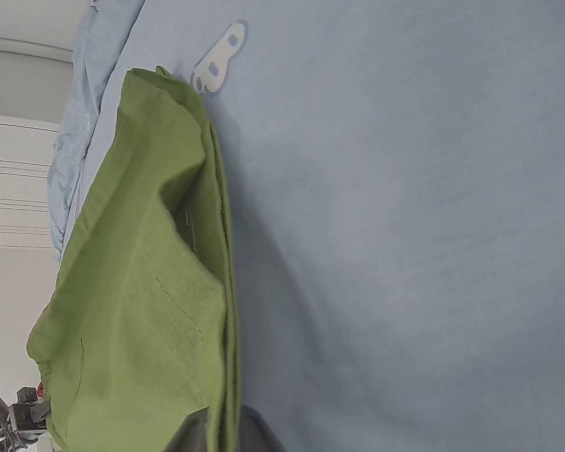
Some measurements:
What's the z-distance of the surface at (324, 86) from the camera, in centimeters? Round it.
9 centimeters.
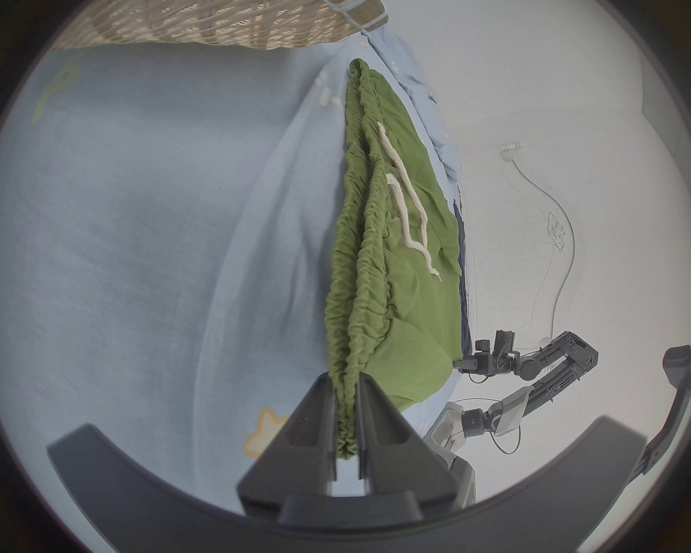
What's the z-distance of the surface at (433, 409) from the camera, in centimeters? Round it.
32 centimeters.
